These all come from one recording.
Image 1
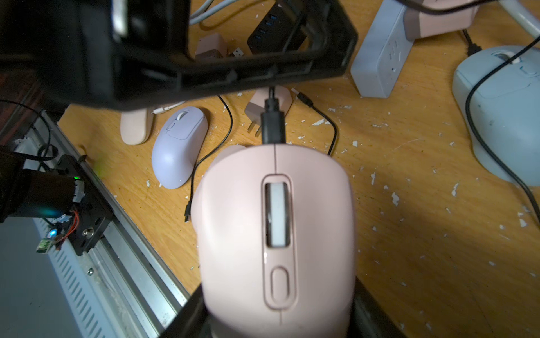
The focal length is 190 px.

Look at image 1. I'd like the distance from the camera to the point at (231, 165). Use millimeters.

66 mm.

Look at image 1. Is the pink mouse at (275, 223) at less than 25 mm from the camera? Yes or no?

No.

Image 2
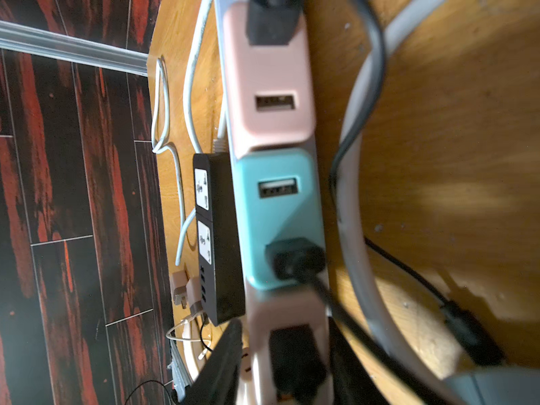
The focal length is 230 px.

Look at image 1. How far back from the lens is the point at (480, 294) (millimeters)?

138 mm.

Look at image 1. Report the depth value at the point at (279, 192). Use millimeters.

63 mm.

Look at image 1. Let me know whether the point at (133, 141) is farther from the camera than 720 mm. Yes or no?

No.

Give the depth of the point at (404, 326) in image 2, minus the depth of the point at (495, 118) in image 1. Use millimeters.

-44 mm.

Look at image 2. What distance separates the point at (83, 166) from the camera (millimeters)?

580 mm.

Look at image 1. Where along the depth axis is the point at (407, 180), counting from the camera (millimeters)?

172 mm.

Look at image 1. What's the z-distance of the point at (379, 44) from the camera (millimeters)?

167 mm.

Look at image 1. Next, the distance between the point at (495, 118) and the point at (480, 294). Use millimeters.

122 mm.

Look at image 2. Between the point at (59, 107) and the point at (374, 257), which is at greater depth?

The point at (59, 107).

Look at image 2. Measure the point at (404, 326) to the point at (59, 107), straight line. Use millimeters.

771 mm.

